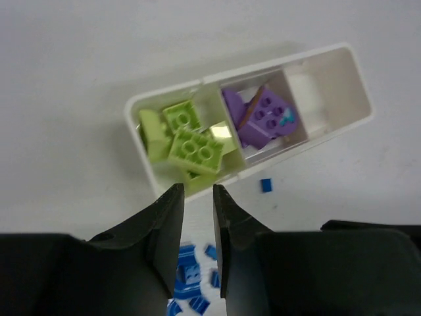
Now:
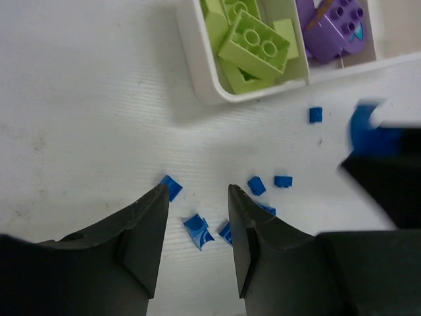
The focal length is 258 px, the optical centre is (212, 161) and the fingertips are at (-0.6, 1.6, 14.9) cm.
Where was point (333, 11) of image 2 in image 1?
[257, 113]
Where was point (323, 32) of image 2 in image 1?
[252, 129]
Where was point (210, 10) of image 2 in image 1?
[150, 140]
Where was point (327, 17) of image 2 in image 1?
[251, 120]
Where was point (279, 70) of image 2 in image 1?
[214, 169]
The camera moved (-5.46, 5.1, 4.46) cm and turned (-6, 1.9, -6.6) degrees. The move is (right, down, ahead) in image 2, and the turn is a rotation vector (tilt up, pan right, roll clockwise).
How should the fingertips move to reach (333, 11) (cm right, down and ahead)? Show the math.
In image 1: (257, 113)
Lens distortion: small
With the camera's turn undone = (257, 113) rotated by (6, -1.9, 6.6) degrees = (256, 90)
Shift in y = 90 - 11 = 79 px
Pixels from centre = 90 - 161 = -71 px
Depth = (focal length × move down - pixels from centre × move ahead) / shift = (258 × 5.1 - (-71) × 4.46) / 79 = (1315.8 - (-316.66)) / 79 = 1632.46 / 79 = 20.7 cm
Right of the camera ≈ 10.0 cm
Down from the camera ≈ -12.2 cm
Offset = (right, down, depth) - fingertips = (10.0, -12.2, 20.7) - (-0.6, 1.6, 14.9) = (10.6, -13.8, 5.8) cm
If I closed now, would that point be between the fingertips? no
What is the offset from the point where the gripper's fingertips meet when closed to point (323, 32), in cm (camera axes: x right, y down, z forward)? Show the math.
In image 1: (252, 129)
Lens distortion: small
With the camera's turn undone = (252, 129) rotated by (6, -1.9, 6.6) degrees = (249, 106)
Shift in x = 249 - 323 = -74 px
Pixels from centre = 249 - 212 = 37 px
Depth = (focal length × move right - pixels from centre × move ahead) / shift = (258 × (-5.46) - 37 × 4.46) / (-74) = (-1408.68 - 165.02) / (-74) = -1573.7 / (-74) = 21.3 cm
Right of the camera ≈ 9.4 cm
Down from the camera ≈ -10.7 cm
Offset = (right, down, depth) - fingertips = (9.4, -10.7, 21.3) - (-0.6, 1.6, 14.9) = (10.0, -12.3, 6.4) cm
If I closed now, would that point be between the fingertips? no
